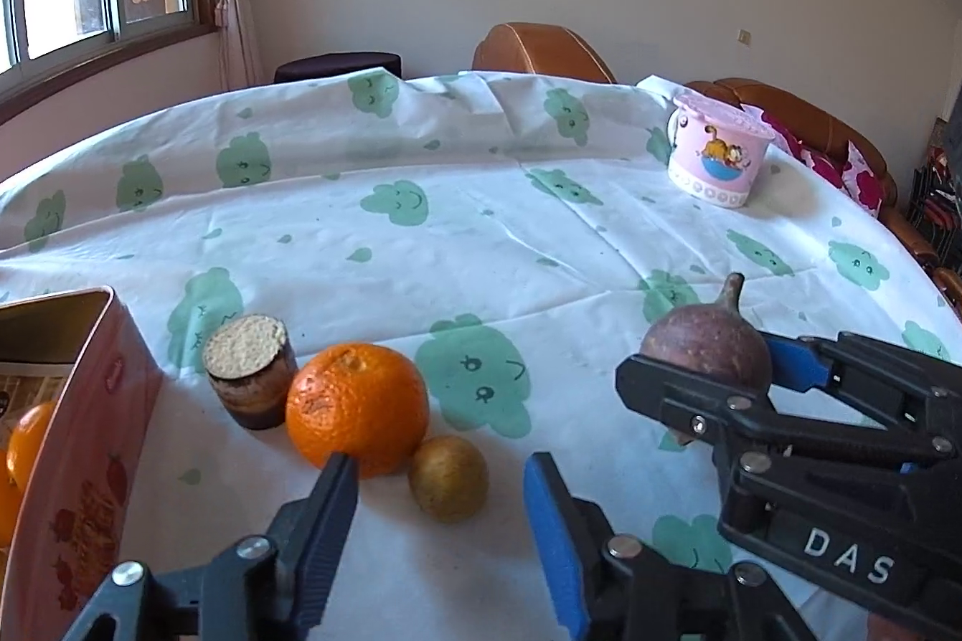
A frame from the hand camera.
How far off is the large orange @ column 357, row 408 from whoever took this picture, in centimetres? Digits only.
12.5

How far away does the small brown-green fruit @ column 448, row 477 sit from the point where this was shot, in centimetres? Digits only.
12.2

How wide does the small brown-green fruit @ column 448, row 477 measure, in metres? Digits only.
0.024

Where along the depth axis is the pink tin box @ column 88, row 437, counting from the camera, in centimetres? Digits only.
10.9

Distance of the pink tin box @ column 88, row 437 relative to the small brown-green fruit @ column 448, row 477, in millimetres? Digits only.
120

